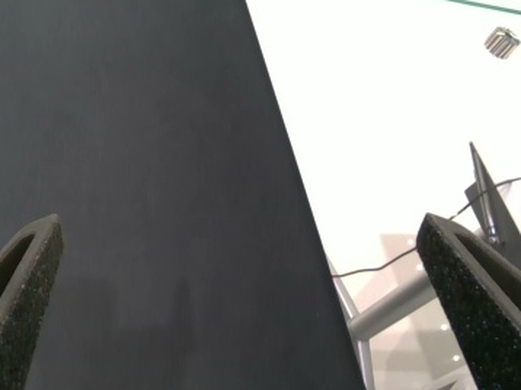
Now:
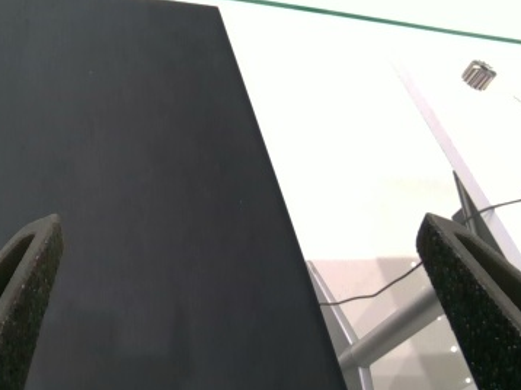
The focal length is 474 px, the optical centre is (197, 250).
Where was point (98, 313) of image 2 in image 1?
[101, 275]
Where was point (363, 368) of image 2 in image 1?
[362, 342]
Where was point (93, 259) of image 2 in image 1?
[97, 219]
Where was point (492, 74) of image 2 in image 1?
[516, 42]
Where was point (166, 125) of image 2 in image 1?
[176, 81]
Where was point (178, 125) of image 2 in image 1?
[188, 82]
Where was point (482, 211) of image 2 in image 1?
[499, 185]
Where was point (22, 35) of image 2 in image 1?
out of view
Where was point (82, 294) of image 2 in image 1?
[85, 255]
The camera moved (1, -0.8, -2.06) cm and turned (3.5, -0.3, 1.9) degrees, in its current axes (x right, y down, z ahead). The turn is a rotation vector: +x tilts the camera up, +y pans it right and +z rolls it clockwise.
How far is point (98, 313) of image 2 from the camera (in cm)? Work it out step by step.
Match in image 1: (101, 275)
Lens distortion: small
Without the rotation = (101, 275) rotated by (-3.5, 0.3, -1.9) degrees = (104, 307)
Shift in x = 104 - 98 = 6 px, too small to triangulate
Estimated depth ≈ 41.9 cm
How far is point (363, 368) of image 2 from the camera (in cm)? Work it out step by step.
Match in image 1: (362, 342)
Lens distortion: small
Without the rotation = (362, 342) rotated by (-3.5, 0.3, -1.9) degrees = (371, 367)
Shift in x = 371 - 363 = 8 px, too small to triangulate
Estimated depth ≈ 112.9 cm
